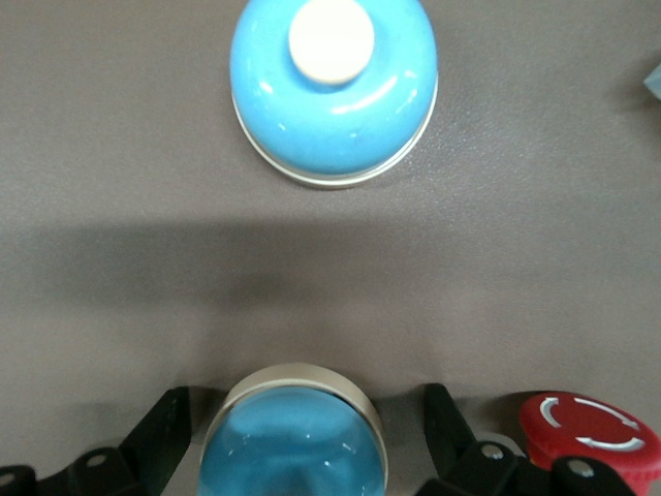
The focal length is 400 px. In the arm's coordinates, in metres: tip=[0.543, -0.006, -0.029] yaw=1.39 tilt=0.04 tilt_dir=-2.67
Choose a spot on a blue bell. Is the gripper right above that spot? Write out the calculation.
Blue bell: pixel (293, 430)
Where the gripper would land: (306, 395)
Offset right in the image ≈ 0.001 m
Offset up in the image ≈ 0.013 m, after correcting for the viewing angle (in raw pixels, the point is below the landing spot)
Image right, in the arm's axes = (cos(yaw), sin(yaw)) = (cos(1.39), sin(1.39)) = (0.180, 0.984)
Image up, in the arm's axes = (-sin(yaw), cos(yaw)) = (-0.984, 0.180)
Move = offset right × image right + offset up × image up = 0.001 × (0.180, 0.984) + 0.013 × (-0.984, 0.180) = (-0.013, 0.003) m
Goal = tip + move = (0.543, -0.006) + (-0.013, 0.003) = (0.530, -0.003) m
Length of the move = √((-0.013)² + 0.003²) = 0.013 m
Lined up (within 0.02 m)? 0.013 < 0.02, so yes
